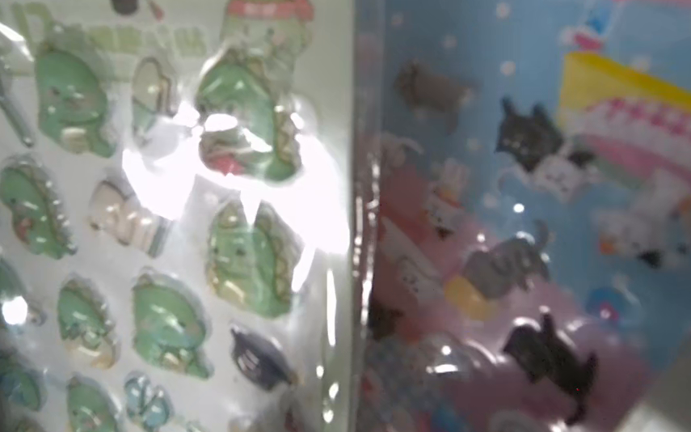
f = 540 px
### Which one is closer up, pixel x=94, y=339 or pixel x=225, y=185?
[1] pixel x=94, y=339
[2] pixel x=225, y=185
[2]

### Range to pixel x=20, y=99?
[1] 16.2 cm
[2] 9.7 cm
[2]

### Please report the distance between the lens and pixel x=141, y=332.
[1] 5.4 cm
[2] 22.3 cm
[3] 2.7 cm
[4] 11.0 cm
[4]

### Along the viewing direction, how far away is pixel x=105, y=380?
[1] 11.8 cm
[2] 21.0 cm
[1]

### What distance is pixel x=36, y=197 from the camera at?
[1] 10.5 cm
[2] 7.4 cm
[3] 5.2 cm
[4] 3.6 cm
[1]

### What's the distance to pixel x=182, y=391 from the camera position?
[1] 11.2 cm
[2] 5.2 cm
[1]

